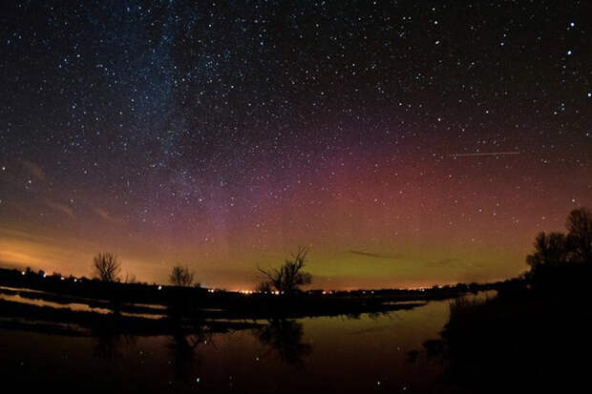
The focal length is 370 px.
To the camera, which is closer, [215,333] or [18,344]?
[18,344]

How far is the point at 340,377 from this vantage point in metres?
9.14

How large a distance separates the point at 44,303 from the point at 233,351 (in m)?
23.0

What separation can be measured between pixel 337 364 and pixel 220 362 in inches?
137

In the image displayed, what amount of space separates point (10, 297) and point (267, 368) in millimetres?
31719

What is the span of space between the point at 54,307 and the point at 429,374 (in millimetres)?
25534

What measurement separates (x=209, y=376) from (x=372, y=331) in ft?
39.5

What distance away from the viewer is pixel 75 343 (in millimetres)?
12680

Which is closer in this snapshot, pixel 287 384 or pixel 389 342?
pixel 287 384

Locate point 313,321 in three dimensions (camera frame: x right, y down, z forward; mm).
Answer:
(1247, 8762, 26188)

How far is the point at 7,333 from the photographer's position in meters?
14.0

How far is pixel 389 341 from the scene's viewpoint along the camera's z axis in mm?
15406

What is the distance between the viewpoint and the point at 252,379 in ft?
29.5

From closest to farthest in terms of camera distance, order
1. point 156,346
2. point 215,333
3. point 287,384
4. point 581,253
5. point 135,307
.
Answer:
point 287,384
point 156,346
point 215,333
point 135,307
point 581,253

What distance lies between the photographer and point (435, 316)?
1152 inches

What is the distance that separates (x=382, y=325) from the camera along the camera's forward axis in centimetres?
2256

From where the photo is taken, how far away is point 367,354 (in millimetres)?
12266

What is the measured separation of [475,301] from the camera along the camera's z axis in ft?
75.7

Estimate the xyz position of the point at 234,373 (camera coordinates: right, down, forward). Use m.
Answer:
(-1.59, 4.56, 9.58)

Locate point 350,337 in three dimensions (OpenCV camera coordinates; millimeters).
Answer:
(2490, 6367, 16828)

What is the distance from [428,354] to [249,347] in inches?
254

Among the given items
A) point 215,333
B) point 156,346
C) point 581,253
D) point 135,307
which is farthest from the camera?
point 581,253

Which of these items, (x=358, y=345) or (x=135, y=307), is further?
(x=135, y=307)
